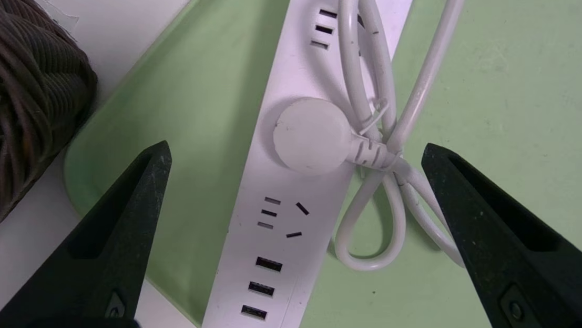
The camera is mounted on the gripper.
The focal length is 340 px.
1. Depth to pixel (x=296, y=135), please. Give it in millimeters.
137 mm
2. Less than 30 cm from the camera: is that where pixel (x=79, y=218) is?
yes
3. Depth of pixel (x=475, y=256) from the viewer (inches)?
3.8 in
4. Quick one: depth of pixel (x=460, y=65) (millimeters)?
172 mm
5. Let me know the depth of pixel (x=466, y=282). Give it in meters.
0.194 m
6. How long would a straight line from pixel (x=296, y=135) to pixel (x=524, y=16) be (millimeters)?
127 mm
